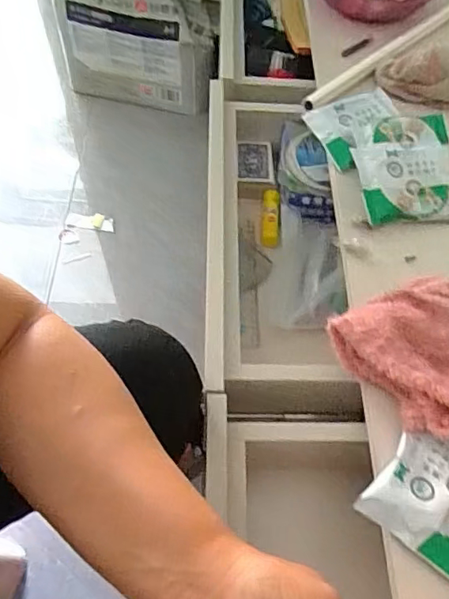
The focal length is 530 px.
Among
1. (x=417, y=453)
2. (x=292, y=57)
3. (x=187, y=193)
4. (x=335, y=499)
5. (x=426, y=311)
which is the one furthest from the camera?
(x=187, y=193)

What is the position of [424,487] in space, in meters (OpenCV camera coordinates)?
(0.159, 0.149, 0.407)

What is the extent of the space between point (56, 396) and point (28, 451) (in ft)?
0.119

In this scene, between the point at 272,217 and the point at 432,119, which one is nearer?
the point at 432,119

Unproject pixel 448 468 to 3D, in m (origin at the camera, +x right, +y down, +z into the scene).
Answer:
(0.183, 0.138, 0.418)

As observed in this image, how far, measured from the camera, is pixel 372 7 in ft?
2.708

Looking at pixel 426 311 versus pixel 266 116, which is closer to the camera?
pixel 426 311

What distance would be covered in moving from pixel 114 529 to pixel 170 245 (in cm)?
88.0

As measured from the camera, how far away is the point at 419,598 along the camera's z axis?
38.7 cm

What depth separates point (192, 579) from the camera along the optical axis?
0.263 meters

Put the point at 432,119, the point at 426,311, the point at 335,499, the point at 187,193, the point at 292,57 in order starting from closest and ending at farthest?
the point at 426,311 → the point at 335,499 → the point at 432,119 → the point at 292,57 → the point at 187,193

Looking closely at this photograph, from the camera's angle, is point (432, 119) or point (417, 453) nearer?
point (417, 453)

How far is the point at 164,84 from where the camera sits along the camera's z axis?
134.3 centimetres

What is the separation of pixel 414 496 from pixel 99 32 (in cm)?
128.2

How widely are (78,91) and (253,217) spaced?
879 mm

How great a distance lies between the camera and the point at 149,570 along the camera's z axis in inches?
10.61

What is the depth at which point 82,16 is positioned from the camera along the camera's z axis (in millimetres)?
1280

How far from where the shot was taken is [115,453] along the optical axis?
11.46 inches

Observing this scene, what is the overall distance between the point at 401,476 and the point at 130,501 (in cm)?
23.3

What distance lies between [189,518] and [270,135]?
637 mm

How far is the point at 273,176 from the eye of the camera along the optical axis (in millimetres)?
778

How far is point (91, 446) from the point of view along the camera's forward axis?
0.956ft

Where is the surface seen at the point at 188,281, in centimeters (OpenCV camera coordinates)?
(-7.3, -3.5, 107.2)
